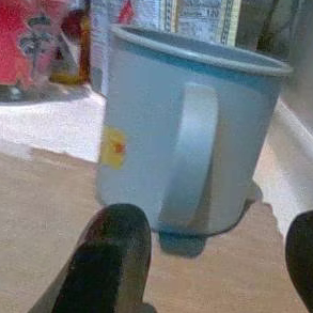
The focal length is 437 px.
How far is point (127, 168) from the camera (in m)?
0.184
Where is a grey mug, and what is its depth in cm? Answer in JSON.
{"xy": [185, 142], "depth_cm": 14.4}
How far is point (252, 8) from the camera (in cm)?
39.5
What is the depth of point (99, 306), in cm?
6.6
